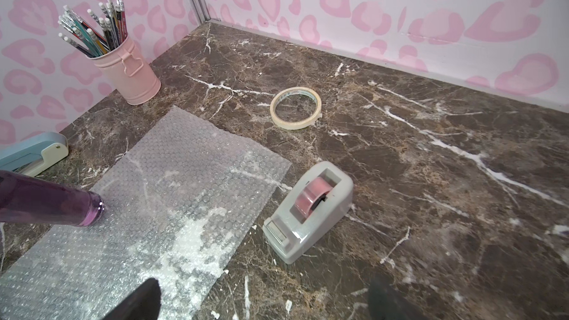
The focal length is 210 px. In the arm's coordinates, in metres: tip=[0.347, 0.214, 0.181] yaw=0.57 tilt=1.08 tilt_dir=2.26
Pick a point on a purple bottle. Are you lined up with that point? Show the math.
Purple bottle: pixel (36, 201)
Going straight down, the gripper lands at: (297, 311)
Gap right in the picture ~ -0.304 m
Gap up in the picture ~ 0.101 m
Picture right, in the arm's axes = (cos(yaw), sin(yaw)) = (cos(0.57), sin(0.57)) = (0.842, 0.540)
Picture up, in the arm's axes = (-sin(yaw), cos(yaw)) = (-0.540, 0.842)
Move = gap right * picture right + gap up * picture up = -0.304 * (0.842, 0.540) + 0.101 * (-0.540, 0.842) = (-0.311, -0.079) m
New position = tip + move = (0.347, 0.214) + (-0.311, -0.079) = (0.036, 0.135) m
Length of the move = sqrt((-0.311)**2 + (-0.079)**2) = 0.321 m
Lined up (within 0.02 m)? 0.321 >= 0.02, so no
